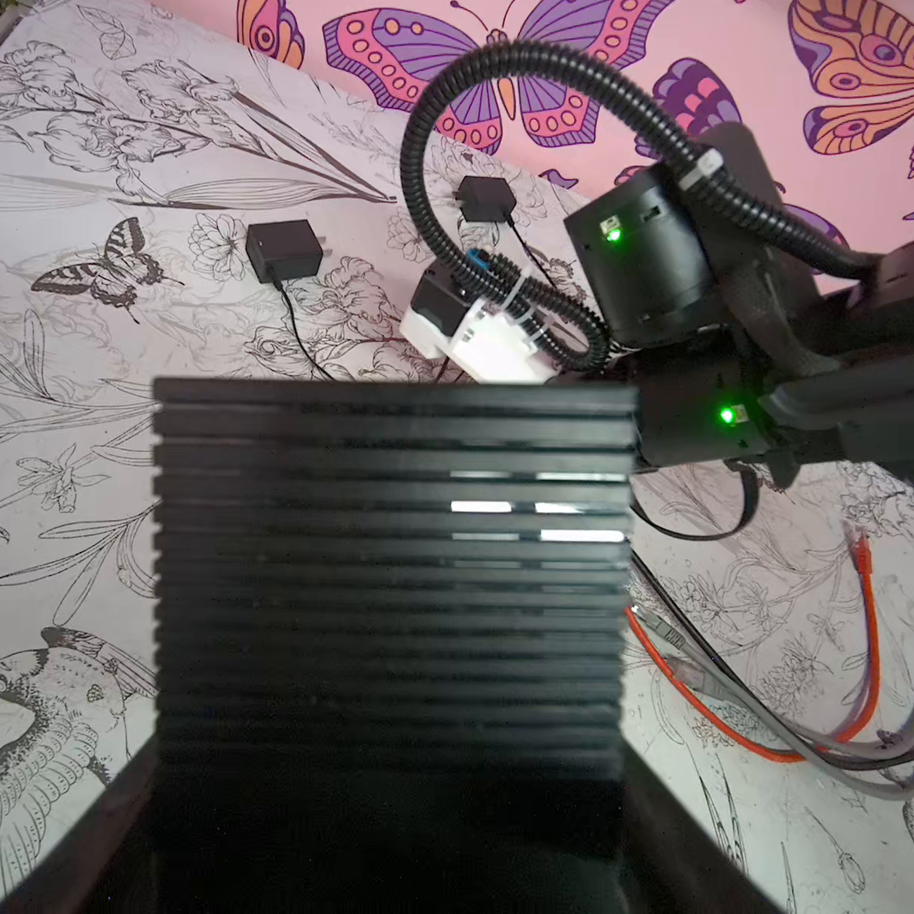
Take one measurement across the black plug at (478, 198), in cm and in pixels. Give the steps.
Physical size ≈ 6.0 cm
Opposite edges: (455, 198), (515, 200)
Size in pixels = √((515 − 455)² + (200 − 198)²) = 60 px
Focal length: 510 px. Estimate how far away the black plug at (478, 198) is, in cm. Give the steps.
Depth = focal length × physical size ÷ size in pixels = 510 × 6.0 ÷ 60 = 51.0 cm
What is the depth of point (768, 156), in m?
0.578
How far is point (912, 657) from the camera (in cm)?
46.8
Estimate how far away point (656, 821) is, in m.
0.065
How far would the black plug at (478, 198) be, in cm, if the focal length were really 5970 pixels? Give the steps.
Depth = focal length × physical size ÷ size in pixels = 5970 × 6.0 ÷ 60 = 597.0 cm
